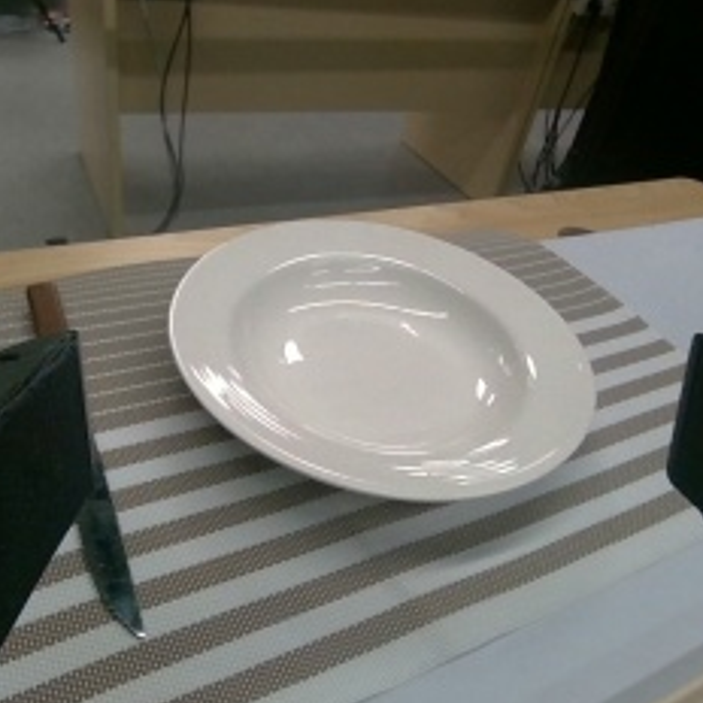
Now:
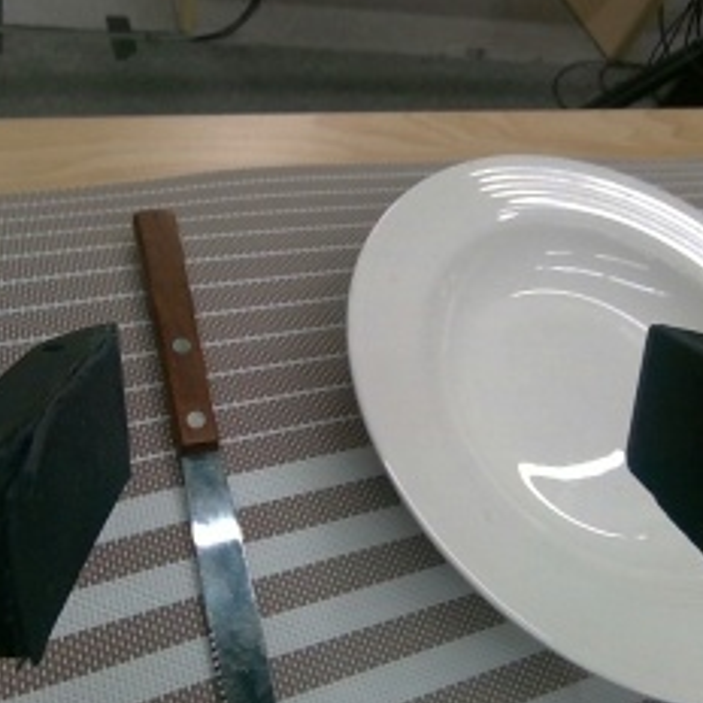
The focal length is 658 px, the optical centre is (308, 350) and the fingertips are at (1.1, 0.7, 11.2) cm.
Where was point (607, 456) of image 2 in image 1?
[392, 399]
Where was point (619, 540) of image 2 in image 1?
[406, 448]
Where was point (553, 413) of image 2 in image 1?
[348, 378]
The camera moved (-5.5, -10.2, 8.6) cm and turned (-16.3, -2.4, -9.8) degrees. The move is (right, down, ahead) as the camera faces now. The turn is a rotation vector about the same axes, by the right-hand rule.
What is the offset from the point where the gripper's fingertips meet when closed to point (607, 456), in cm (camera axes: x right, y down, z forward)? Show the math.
Same point in image 1: (392, 399)
Lens distortion: small
With the camera's turn undone = (392, 399) rotated by (16.3, 2.4, 9.8) degrees = (428, 227)
Disparity in y = 227 - 456 = -229 px
Pixels from centre = 227 - 350 = -123 px
Depth = (focal length * move down - pixels from centre * move ahead) / disparity = (658 * (-10.2) - (-123) * 8.6) / (-229) = (-6711.6 - (-1057.8)) / (-229) = -5653.8 / (-229) = 24.7 cm
Right of the camera = (x - centre x) * depth / focal length = (607 - 308) * 24.7 / 658 = 11.2 cm
Down from the camera = (y - centre y) * depth / focal length = (456 - 350) * 24.7 / 658 = 4.0 cm
Offset = (right, down, depth) - fingertips = (11.2, 4.0, 24.7) - (1.1, 0.7, 11.2) = (10.1, 3.3, 13.5) cm
Between the fingers? no
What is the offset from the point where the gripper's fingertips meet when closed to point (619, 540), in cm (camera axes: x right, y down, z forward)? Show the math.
Same point in image 1: (406, 448)
Lens distortion: small
With the camera's turn undone = (406, 448) rotated by (16.3, 2.4, 9.8) degrees = (432, 278)
Disparity in y = 278 - 540 = -262 px
Pixels from centre = 278 - 350 = -72 px
Depth = (focal length * move down - pixels from centre * move ahead) / disparity = (658 * (-10.2) - (-72) * 8.6) / (-262) = (-6711.6 - (-619.2)) / (-262) = -6092.4 / (-262) = 23.3 cm
Right of the camera = (x - centre x) * depth / focal length = (619 - 308) * 23.3 / 658 = 11.0 cm
Down from the camera = (y - centre y) * depth / focal length = (540 - 350) * 23.3 / 658 = 6.7 cm
Offset = (right, down, depth) - fingertips = (11.0, 6.7, 23.3) - (1.1, 0.7, 11.2) = (9.9, 6.0, 12.1) cm
Between the fingers? no
